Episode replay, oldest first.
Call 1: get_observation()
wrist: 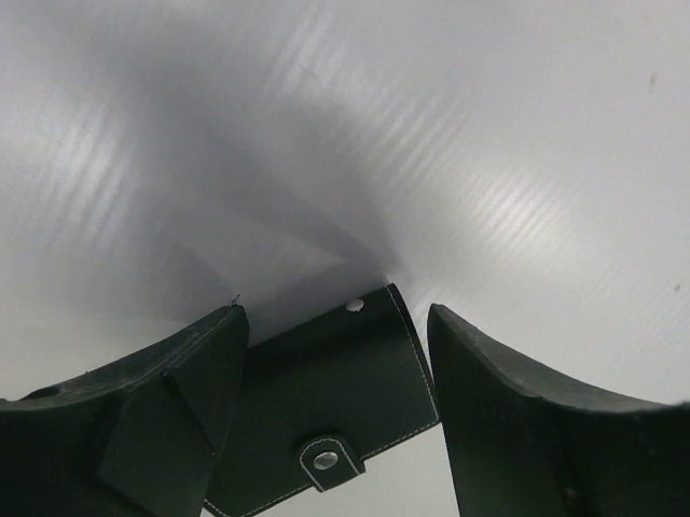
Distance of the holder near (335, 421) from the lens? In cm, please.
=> The camera is 16.0 cm from the holder near (335, 421).
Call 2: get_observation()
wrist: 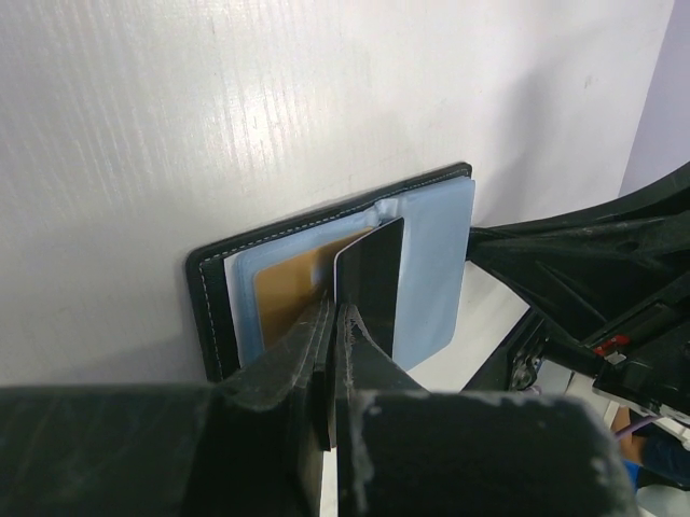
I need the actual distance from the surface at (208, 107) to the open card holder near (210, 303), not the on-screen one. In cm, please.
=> Close to 5.4 cm.
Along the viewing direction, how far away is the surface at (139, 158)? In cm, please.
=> The surface at (139, 158) sits about 9.8 cm away.
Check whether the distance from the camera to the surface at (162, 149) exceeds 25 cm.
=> No.
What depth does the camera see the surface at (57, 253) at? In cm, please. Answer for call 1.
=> Roughly 12.9 cm from the viewpoint.
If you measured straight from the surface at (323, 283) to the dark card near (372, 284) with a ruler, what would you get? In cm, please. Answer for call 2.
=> 2.5 cm or so.
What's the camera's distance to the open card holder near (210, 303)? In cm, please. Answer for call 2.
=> Close to 12.2 cm.
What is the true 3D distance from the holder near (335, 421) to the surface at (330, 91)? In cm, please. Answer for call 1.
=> 11.7 cm or so.
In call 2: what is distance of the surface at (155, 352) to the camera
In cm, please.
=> Somewhere near 11.7 cm.
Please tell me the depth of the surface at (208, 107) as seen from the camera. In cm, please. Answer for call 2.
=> It's about 10.6 cm away.
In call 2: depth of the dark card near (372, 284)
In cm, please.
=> 16.9 cm.
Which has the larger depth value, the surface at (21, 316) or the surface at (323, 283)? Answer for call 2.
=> The surface at (323, 283) is the farther one.
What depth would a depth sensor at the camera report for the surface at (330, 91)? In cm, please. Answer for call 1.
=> About 12.7 cm from the camera.
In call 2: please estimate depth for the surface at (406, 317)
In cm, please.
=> Approximately 19.9 cm.
